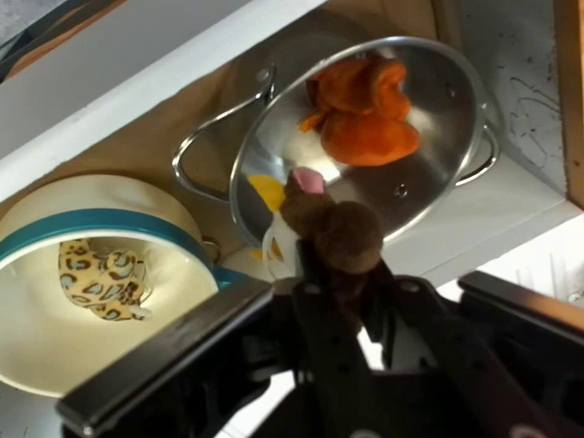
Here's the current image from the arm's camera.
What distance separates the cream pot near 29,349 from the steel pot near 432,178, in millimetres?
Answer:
Approx. 240 millimetres.
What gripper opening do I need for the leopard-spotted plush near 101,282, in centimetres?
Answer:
Approx. 5.3 centimetres.
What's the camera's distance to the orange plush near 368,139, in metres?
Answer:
Approx. 0.215 metres.
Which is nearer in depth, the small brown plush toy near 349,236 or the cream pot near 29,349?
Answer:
The small brown plush toy.
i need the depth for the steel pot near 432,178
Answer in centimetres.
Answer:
Approx. 24.3 centimetres.
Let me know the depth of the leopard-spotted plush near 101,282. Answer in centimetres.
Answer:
Approx. 24.4 centimetres.
